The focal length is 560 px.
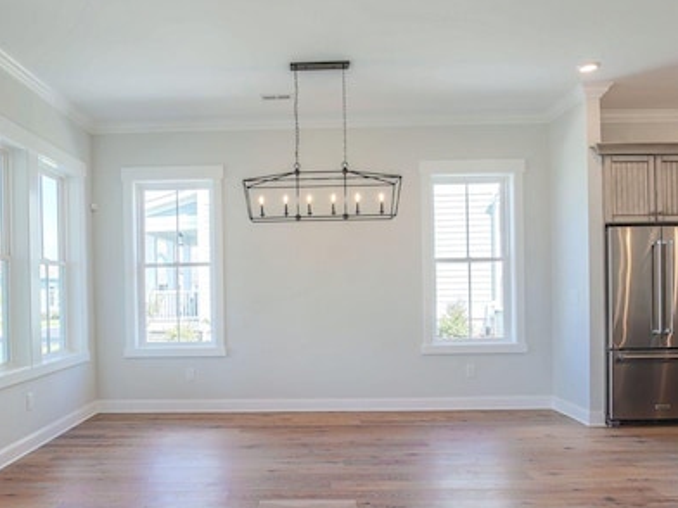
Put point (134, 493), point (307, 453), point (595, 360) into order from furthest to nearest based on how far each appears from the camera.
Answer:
point (595, 360), point (307, 453), point (134, 493)

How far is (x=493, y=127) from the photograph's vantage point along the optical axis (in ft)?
18.9

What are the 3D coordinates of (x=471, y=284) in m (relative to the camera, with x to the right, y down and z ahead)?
(1.30, 0.32, 5.77)

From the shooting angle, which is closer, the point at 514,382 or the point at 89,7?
the point at 89,7

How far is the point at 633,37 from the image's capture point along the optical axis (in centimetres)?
412

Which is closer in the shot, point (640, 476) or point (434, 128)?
point (640, 476)

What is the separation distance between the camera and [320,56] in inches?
163

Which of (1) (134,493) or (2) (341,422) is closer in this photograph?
(1) (134,493)

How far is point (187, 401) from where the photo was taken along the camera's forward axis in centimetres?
539

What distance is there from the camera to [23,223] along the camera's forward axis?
13.4ft

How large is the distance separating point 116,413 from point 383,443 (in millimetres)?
2710

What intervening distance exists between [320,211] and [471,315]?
1.83 m

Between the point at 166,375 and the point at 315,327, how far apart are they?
5.14 feet

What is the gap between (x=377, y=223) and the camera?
5.59 m

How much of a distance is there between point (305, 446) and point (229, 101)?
3024 millimetres

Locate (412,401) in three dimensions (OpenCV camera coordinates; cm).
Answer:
(71, 147, 553)

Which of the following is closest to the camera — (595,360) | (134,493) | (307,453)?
(134,493)

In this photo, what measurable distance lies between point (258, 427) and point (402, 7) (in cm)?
341

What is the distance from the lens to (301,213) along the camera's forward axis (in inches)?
219

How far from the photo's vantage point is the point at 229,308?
215 inches

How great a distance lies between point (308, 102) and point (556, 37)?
80.7 inches

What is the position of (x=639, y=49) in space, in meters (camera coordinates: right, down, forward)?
(2.11, -1.44, 4.34)

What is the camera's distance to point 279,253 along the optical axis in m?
5.52
